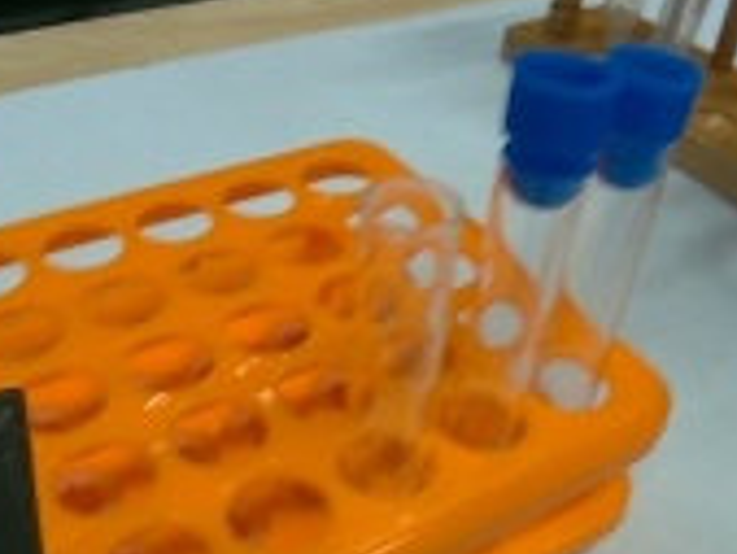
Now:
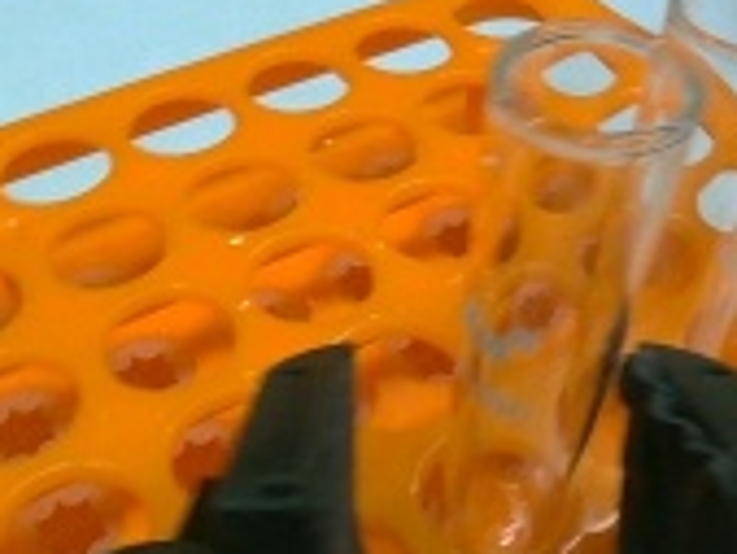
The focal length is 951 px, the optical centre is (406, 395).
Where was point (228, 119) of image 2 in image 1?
[119, 244]
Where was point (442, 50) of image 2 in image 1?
[288, 200]
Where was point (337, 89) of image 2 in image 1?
[205, 226]
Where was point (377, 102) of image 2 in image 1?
[233, 237]
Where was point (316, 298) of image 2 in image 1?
[169, 377]
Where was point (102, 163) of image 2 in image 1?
[19, 271]
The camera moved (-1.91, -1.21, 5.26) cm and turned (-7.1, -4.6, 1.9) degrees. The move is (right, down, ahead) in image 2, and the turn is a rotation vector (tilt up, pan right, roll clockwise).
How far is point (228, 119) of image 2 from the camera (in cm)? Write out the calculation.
Match in image 1: (119, 244)
Lens distortion: small
Corrected for the turn = (119, 244) rotated by (7.1, 4.6, -1.9) degrees = (187, 133)
Shift in x = 187 - 228 = -41 px
Pixels from centre = 187 - 406 = -219 px
Depth = (focal length × move right - pixels from centre × move ahead) / shift = (951 × (-1.91) - (-219) × 5.26) / (-41) = (-1816.41 - (-1151.94)) / (-41) = -664.47 / (-41) = 16.2 cm
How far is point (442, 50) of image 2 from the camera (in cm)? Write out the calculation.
Match in image 1: (288, 200)
Lens distortion: small
Corrected for the turn = (288, 200) rotated by (7.1, 4.6, -1.9) degrees = (354, 78)
Shift in x = 354 - 442 = -88 px
Pixels from centre = 354 - 406 = -52 px
Depth = (focal length × move right - pixels from centre × move ahead) / shift = (951 × (-1.91) - (-52) × 5.26) / (-88) = (-1816.41 - (-273.52)) / (-88) = -1542.89 / (-88) = 17.5 cm
